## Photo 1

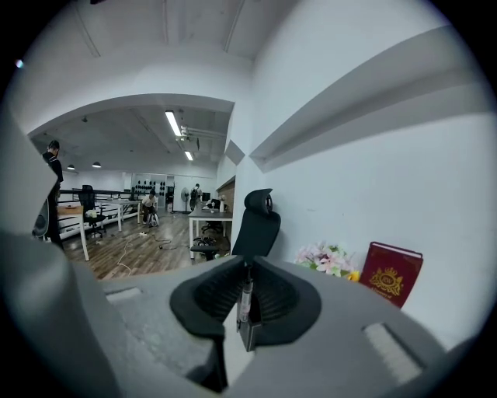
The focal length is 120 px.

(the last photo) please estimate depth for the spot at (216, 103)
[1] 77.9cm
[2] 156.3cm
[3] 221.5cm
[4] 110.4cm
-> 4
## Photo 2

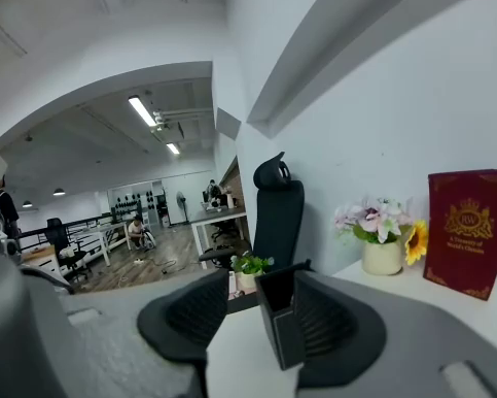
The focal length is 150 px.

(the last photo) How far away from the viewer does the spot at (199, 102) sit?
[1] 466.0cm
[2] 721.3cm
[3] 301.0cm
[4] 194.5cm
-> 3
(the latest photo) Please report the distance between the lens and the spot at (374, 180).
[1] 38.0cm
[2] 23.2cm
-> 1
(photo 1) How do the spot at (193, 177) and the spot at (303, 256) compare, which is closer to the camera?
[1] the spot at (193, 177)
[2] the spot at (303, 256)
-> 2
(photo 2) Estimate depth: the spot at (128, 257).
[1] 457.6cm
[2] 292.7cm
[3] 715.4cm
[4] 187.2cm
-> 2
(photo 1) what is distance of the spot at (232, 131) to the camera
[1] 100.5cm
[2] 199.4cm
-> 1
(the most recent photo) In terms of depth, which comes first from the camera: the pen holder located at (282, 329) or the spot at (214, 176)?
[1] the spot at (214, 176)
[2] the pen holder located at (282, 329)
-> 2
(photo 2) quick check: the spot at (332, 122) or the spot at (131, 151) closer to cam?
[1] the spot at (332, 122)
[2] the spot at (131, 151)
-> 1
